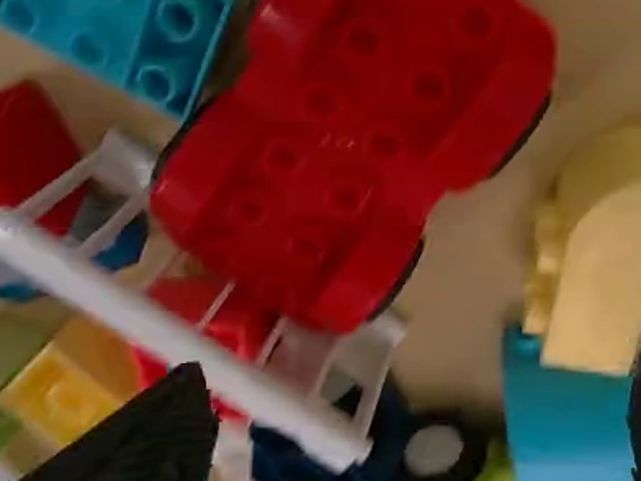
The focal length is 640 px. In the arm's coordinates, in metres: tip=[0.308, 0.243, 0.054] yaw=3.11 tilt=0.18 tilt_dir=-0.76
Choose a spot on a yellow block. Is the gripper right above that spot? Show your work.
Yellow block: at (604, 220)
Spot straight below the gripper: (458, 196)
Offset right in the image ≈ 0.032 m
Offset up in the image ≈ 0.009 m (as if seen from straight overhead; perspective puts the point's pixel below the landing spot)
Image right, in the arm's axes = (cos(yaw), sin(yaw)) = (cos(3.11), sin(3.11)) = (-1.000, 0.032)
Image up, in the arm's axes = (-sin(yaw), cos(yaw)) = (-0.032, -1.000)
Move = offset right · image right + offset up · image up = 0.032 · (-1.000, 0.032) + 0.009 · (-0.032, -1.000) = (-0.032, -0.008) m
Target = tip + move = (0.308, 0.243) + (-0.032, -0.008) = (0.276, 0.235) m
Distance to move = √((-0.032)² + (-0.008)²) = 0.033 m
Lined up (within 0.02 m)? 0.033 ≥ 0.02, so no
